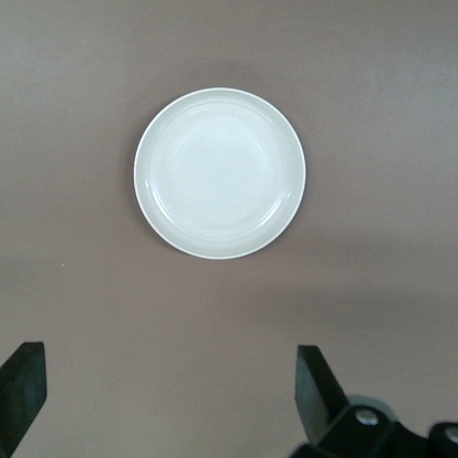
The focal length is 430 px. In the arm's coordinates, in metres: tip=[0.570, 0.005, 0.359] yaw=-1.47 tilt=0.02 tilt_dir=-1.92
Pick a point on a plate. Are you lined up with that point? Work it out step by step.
Plate: at (218, 164)
Where the gripper would land: (185, 212)
Offset right in the picture ≈ 0.040 m
Offset up in the picture ≈ 0.057 m
Picture right, in the arm's axes = (cos(yaw), sin(yaw)) = (cos(-1.47), sin(-1.47)) = (0.101, -0.995)
Picture up, in the arm's axes = (-sin(yaw), cos(yaw)) = (0.995, 0.101)
Move = offset right × picture right + offset up × picture up = 0.040 × (0.101, -0.995) + 0.057 × (0.995, 0.101) = (0.061, -0.034) m
New position = tip + move = (0.570, 0.005) + (0.061, -0.034) = (0.631, -0.029) m
Length of the move = √(0.061² + (-0.034)²) = 0.070 m
Lined up (within 0.02 m)? 0.070 ≥ 0.02, so no
